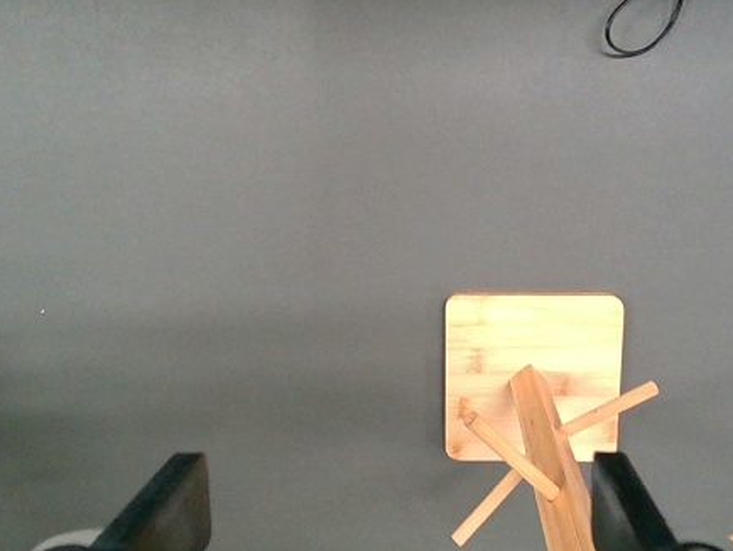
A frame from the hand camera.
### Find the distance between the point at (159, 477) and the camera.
The range from the camera to the point at (159, 477) is 0.143 m.

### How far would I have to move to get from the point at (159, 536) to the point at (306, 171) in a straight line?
Measured in 3D, the distance from the point at (159, 536) to the point at (306, 171) is 0.479 m.

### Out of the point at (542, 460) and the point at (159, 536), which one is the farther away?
In this photo, of the point at (542, 460) and the point at (159, 536), the more distant one is the point at (542, 460).

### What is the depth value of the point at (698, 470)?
The point at (698, 470) sits 0.604 m from the camera.

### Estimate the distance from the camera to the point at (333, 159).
From where the picture was taken, the point at (333, 159) is about 0.584 m away.

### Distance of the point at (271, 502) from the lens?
In this image, the depth of the point at (271, 502) is roughly 0.663 m.

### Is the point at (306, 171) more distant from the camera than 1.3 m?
No.

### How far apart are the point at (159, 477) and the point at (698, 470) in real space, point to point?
From the point at (159, 477) to the point at (698, 470) it is 0.603 m.

